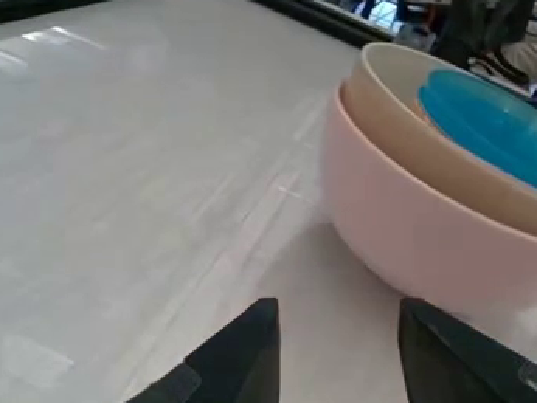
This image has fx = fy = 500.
in-plane offset from the gripper's centerline to the cream-beige bowl @ [402, 107] = right by 4.0 cm, then up by 3.2 cm
the cream-beige bowl @ [402, 107] depth value = 23.4 cm
